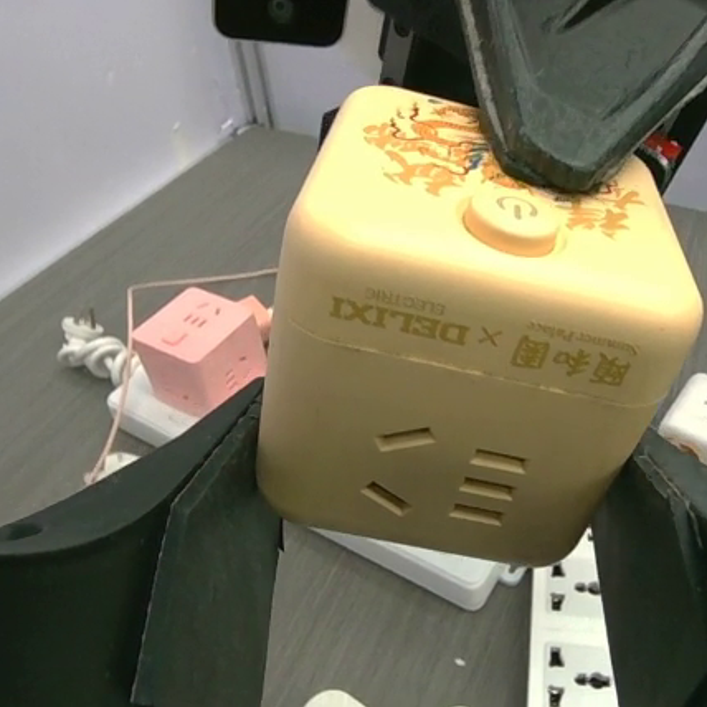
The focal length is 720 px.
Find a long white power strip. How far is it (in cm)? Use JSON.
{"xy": [461, 578], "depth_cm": 39.1}
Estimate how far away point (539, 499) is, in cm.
11.0
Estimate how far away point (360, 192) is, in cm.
9.3
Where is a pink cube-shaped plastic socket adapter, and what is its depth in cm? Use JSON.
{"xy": [199, 344], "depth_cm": 45.3}
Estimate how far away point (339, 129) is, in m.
0.107
